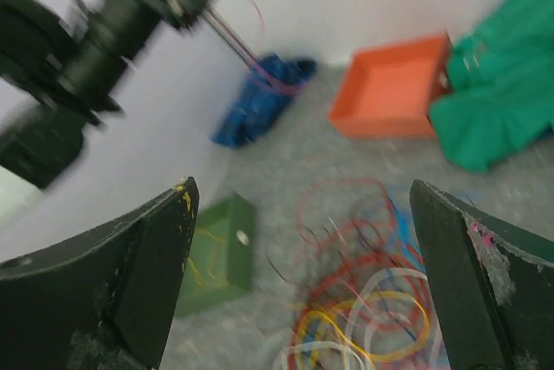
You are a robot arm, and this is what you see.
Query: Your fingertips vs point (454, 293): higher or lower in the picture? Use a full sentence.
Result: The fingertips are higher in the picture.
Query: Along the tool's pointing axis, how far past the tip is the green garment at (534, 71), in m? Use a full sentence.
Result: The along-axis distance from the fingertips to the green garment at (534, 71) works out to 0.28 metres.
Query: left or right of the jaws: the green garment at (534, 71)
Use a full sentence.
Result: In this image, the green garment at (534, 71) sits on the gripper's right.
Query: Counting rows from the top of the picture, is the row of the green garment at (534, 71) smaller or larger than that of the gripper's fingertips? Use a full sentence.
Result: The row number is smaller for the green garment at (534, 71).
